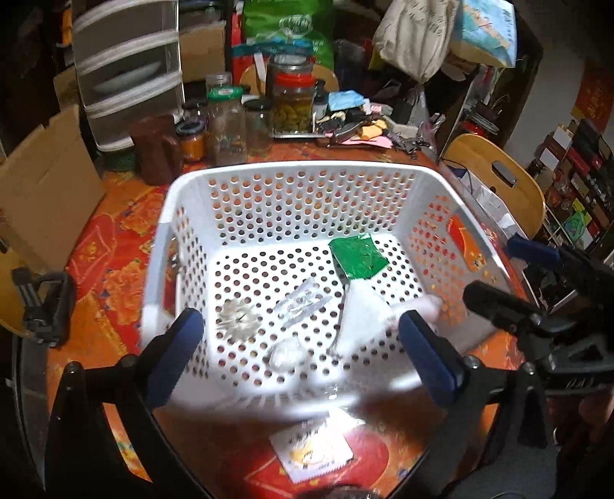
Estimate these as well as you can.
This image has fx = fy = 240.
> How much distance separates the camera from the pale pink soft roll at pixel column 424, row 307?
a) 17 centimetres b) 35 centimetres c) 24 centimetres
c
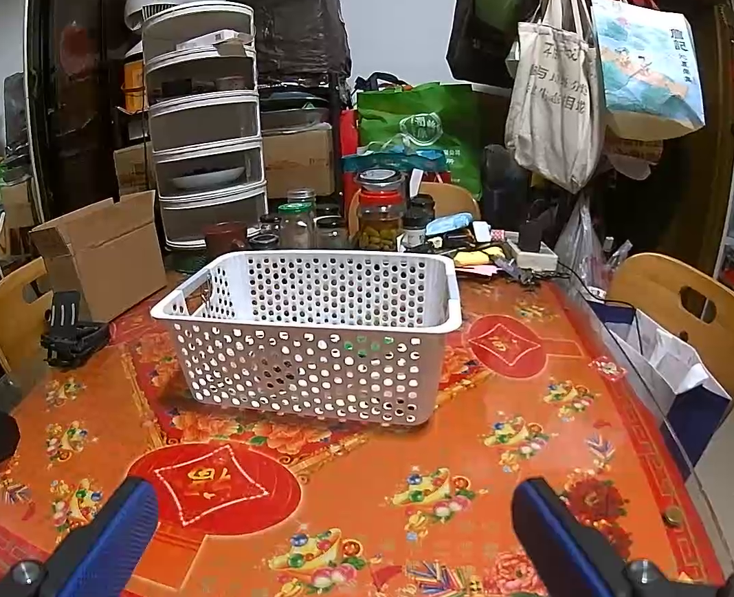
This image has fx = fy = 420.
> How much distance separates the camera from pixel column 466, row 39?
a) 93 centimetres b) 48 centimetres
a
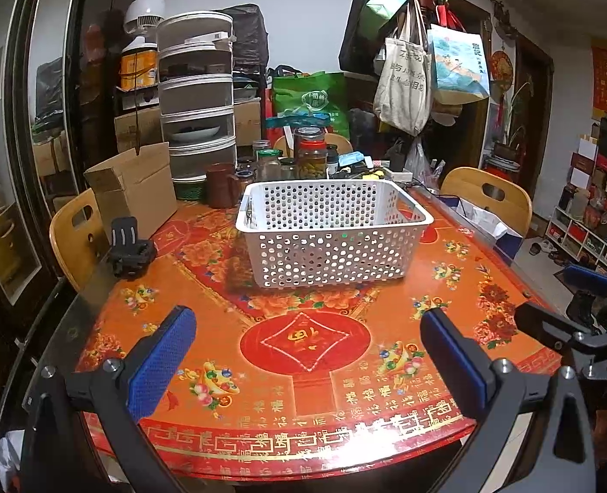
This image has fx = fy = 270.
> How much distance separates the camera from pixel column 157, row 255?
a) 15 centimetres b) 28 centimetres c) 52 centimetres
c
